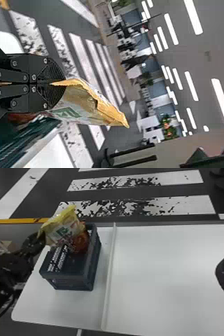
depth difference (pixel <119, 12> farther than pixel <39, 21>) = 11.78 meters.
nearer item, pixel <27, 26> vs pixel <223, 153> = Pixel <223, 153>.
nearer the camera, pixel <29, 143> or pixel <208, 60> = Pixel <29, 143>.
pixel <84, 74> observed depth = 3.14 meters.
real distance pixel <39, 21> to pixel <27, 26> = 0.35 meters.
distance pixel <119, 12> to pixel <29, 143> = 15.29 meters.
